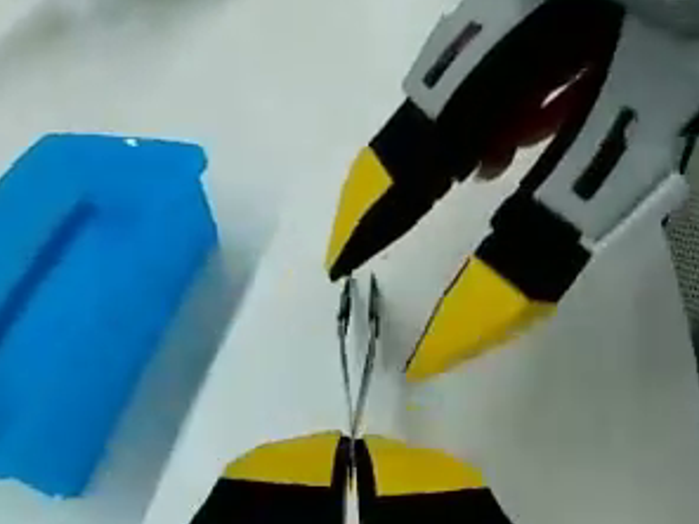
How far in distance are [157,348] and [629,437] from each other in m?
0.20

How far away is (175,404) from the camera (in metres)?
0.19

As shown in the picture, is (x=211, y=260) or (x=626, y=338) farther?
(x=211, y=260)

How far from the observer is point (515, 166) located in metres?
0.27

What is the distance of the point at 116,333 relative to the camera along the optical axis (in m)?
0.18

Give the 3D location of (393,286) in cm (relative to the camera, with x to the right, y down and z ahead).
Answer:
(1.9, 1.1, 22.2)

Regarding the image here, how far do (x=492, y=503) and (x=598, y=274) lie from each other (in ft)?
0.54

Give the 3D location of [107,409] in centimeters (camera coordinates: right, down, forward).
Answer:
(-9.6, 6.2, 17.8)

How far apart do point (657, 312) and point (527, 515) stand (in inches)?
4.29

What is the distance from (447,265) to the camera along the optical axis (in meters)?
0.23

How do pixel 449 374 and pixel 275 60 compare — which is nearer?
pixel 449 374

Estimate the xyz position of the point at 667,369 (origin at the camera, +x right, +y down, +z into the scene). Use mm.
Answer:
(132, 50, 176)

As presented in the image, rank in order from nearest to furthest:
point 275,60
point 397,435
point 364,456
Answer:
1. point 364,456
2. point 397,435
3. point 275,60

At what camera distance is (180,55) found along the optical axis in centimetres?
40.6

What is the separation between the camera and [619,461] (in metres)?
0.16

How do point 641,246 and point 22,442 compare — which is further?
point 641,246

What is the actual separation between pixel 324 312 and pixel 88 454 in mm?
118

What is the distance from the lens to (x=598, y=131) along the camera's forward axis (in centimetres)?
10.9

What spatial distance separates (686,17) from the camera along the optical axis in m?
0.08

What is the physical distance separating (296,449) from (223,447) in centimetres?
9.3

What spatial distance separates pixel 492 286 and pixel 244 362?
11.8cm

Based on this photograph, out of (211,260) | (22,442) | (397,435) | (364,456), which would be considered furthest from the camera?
(211,260)

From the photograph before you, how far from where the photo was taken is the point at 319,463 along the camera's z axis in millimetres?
96
